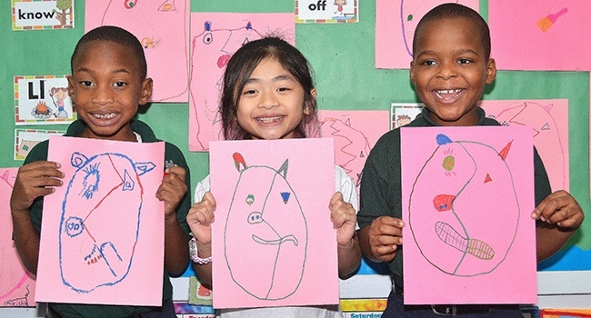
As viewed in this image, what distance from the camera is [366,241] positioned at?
1483 mm

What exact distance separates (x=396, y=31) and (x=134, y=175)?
833 millimetres

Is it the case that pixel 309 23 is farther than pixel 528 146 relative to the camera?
Yes

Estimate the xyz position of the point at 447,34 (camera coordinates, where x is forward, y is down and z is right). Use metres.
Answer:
(1.48, -0.29, 0.35)

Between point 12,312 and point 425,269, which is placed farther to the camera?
point 12,312

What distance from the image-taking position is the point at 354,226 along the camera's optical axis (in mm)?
1401

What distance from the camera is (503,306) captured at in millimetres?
1466

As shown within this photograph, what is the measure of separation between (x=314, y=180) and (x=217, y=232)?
24cm

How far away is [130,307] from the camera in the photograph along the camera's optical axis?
1486 millimetres

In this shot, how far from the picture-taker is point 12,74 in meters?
1.80

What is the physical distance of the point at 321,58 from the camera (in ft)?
5.92

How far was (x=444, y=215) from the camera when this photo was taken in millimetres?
1390

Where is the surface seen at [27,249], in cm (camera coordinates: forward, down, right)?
(150, 21, -63)

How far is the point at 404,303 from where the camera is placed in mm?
1391

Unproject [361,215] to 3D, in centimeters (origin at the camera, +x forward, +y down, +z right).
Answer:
(151, 13, 16)

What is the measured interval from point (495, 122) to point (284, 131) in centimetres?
53

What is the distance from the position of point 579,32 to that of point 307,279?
1058mm

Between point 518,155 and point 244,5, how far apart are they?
0.86 metres

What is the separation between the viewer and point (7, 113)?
1.81 meters

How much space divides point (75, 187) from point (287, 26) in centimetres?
73

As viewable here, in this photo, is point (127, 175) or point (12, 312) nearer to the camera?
point (127, 175)
